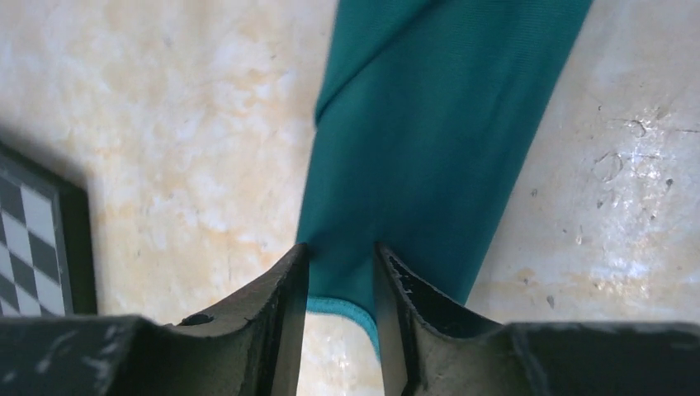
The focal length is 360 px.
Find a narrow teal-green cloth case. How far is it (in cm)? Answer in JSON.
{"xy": [443, 69], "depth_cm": 12.1}
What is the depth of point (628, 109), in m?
0.104
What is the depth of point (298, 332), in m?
0.109
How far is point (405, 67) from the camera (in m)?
0.126
